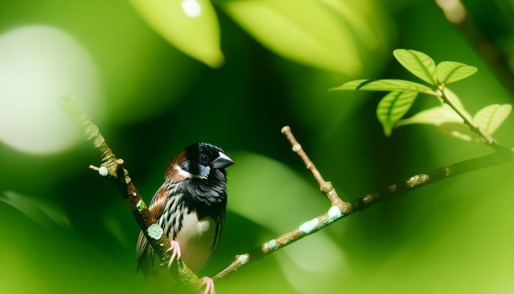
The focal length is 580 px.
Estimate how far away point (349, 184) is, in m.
0.631
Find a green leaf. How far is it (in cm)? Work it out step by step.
Pixel: (384, 86)
Endpoints: (329, 89), (434, 92)
Span in pixels = sqrt((434 - 329)^2 + (92 - 89)^2) = 105 px
Actual span ≈ 7.0 cm
Depth = focal length * actual span / span in pixels = 580 * 7.0 / 105 = 38.7 cm
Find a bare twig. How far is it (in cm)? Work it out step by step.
Pixel: (312, 169)
Endpoints: (283, 127), (339, 205)
Span in pixels = sqrt((339 - 283)^2 + (205 - 127)^2) = 96 px
Actual span ≈ 8.1 cm
Depth = focal length * actual span / span in pixels = 580 * 8.1 / 96 = 48.9 cm
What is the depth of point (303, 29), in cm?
48.3
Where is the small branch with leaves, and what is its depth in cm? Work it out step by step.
Pixel: (447, 99)
Endpoints: (330, 89), (501, 122)
Span in pixels = sqrt((501 - 330)^2 + (122 - 89)^2) = 174 px
Actual span ≈ 12.6 cm
Depth = focal length * actual span / span in pixels = 580 * 12.6 / 174 = 42.0 cm
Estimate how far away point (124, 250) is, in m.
0.592
